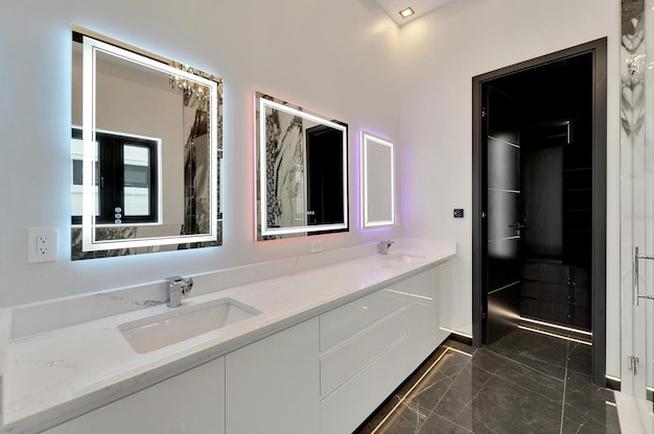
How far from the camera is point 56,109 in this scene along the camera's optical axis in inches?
43.1

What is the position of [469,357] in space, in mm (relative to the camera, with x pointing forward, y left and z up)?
(2495, -1252, -1235)

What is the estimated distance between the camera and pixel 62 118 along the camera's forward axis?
3.62 ft

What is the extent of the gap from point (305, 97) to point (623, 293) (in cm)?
266

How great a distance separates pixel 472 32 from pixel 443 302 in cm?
256

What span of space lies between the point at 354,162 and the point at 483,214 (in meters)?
1.28

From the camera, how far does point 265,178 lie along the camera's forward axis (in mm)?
1795

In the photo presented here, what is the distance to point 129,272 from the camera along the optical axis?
126 cm

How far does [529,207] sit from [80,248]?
14.0 feet

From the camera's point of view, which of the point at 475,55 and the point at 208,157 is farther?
the point at 475,55

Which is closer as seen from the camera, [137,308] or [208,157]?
[137,308]

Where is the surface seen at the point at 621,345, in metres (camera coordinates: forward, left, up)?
(2.01, -2.08, -0.91)

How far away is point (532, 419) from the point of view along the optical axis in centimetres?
177

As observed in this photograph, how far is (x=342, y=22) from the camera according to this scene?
2.42m

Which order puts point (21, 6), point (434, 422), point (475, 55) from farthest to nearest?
point (475, 55) → point (434, 422) → point (21, 6)

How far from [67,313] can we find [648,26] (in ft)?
11.3

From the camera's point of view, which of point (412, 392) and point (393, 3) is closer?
point (412, 392)

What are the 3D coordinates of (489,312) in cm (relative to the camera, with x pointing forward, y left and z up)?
(268, -153, -90)

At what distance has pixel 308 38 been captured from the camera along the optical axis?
2.12m

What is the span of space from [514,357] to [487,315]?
1.25ft

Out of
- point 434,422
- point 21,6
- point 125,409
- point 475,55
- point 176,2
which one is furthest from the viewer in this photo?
point 475,55

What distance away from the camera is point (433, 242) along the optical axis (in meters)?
2.92

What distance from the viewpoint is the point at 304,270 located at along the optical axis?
2020 millimetres
